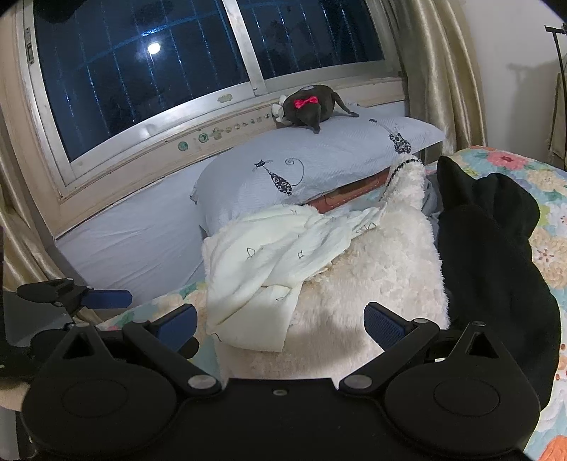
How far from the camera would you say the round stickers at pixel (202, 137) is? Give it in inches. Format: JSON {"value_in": 32.1}
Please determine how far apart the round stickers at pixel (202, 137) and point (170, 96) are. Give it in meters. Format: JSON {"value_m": 0.209}
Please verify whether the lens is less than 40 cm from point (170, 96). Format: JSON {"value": false}
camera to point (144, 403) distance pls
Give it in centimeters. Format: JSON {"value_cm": 4.6}
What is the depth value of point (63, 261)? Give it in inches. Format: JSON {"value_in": 30.8}
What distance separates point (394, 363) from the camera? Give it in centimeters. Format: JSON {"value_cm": 6.4}
